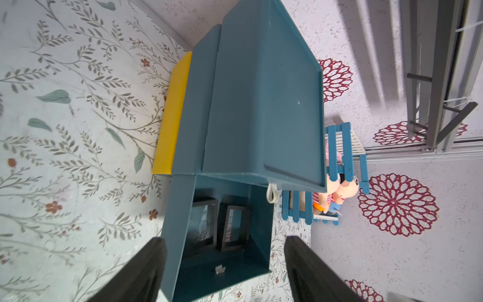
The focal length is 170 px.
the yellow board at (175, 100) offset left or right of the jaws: 91 mm left
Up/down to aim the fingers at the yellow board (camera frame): Up
